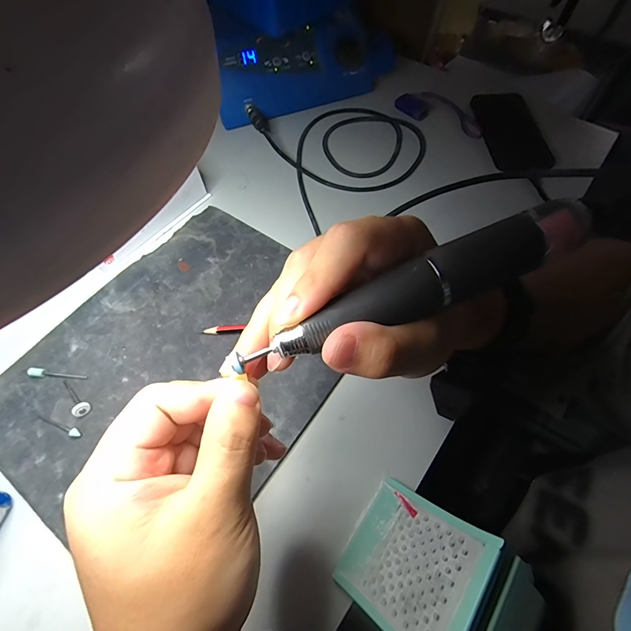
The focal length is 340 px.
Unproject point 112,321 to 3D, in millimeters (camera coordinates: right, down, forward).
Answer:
(-192, 5, 324)

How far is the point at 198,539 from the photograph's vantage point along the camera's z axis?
124 millimetres

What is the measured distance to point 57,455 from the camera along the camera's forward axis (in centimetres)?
26.7

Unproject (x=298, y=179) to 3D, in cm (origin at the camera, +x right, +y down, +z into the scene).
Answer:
(-2.1, -16.4, 41.5)

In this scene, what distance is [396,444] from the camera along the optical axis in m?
0.265

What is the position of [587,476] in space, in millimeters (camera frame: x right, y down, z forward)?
(194, 115, 245)

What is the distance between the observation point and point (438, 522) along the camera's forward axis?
8.66 inches

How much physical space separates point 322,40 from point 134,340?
1.461ft

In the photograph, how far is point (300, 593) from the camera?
22.3 centimetres

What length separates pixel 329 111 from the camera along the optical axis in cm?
48.1

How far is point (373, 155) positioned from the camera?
1.430 ft

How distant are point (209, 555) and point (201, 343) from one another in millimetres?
209

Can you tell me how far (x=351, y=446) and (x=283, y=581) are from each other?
0.320ft

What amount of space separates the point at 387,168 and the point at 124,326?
1.139 feet

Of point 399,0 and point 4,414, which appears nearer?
point 4,414

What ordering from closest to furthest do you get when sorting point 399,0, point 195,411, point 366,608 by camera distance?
point 195,411 → point 366,608 → point 399,0

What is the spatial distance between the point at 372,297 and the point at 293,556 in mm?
199

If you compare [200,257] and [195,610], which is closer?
[195,610]

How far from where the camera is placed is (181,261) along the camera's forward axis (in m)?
0.357

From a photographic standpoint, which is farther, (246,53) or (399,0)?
(399,0)

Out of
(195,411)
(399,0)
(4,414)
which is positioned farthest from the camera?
(399,0)

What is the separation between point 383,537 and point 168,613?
16.3 cm

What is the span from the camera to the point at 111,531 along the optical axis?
0.398 feet
